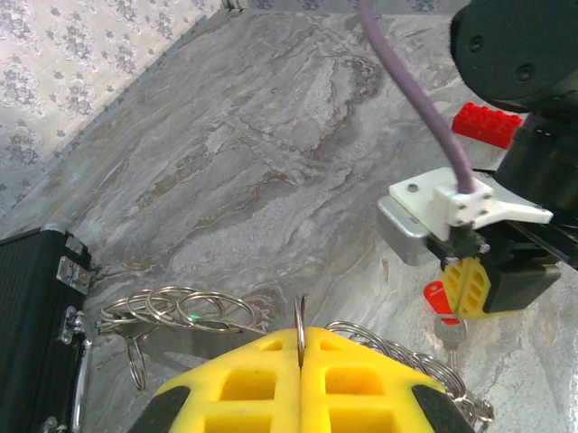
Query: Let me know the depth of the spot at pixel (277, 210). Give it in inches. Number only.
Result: 15.6
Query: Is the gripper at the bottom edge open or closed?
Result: The gripper is closed, with its two fingers together.
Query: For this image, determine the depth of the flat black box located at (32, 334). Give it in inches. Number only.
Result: 11.3
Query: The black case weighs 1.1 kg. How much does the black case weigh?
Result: The black case weighs 1.1 kg.
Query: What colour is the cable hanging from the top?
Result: The cable is purple.
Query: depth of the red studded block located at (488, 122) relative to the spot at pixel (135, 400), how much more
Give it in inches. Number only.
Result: 3.1
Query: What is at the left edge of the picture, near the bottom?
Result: It is a black case with silver metal edges and latches.
